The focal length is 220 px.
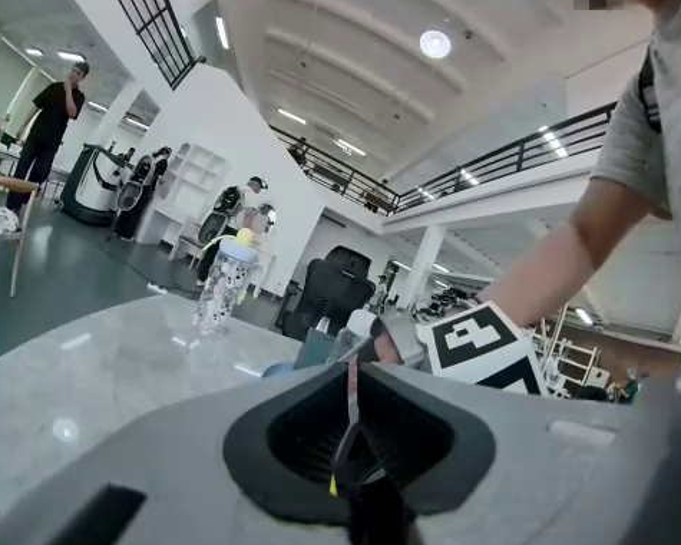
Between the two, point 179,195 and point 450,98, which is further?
point 450,98

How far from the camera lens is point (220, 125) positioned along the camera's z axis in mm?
3119

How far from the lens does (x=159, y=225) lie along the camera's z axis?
121.70 inches

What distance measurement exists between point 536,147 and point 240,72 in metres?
6.647

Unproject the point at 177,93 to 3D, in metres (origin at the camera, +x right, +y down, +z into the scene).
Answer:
(-3.169, -3.297, 2.759)

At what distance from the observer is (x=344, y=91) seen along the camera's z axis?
15.409ft

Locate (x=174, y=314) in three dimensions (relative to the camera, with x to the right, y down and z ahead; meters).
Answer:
(-0.381, 0.102, 0.430)

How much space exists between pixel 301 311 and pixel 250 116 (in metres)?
3.836

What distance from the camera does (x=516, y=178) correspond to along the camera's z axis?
6.256 ft

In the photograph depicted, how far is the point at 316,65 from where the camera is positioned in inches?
162.31

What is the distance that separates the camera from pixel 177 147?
9.619ft

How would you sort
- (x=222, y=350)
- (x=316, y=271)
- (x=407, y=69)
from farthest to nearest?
1. (x=407, y=69)
2. (x=316, y=271)
3. (x=222, y=350)

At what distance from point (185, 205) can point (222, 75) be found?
2738 mm

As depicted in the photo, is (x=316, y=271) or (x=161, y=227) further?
(x=161, y=227)

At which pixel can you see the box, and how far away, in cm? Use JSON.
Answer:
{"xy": [318, 347], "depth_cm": 39.8}

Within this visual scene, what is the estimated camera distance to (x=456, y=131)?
3419 mm

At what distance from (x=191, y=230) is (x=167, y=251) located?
63.1 centimetres

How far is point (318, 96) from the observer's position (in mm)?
5010
